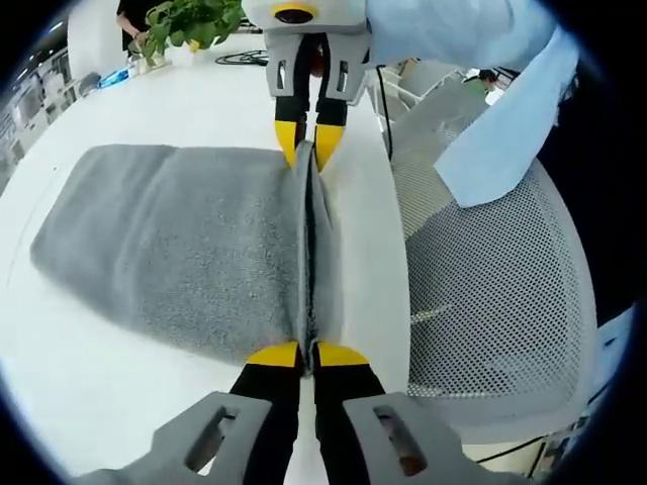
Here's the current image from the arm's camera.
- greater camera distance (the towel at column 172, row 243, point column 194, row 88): Point column 194, row 88.
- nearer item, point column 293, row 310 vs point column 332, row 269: Point column 293, row 310.
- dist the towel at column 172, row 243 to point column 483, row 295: 25.9 cm.
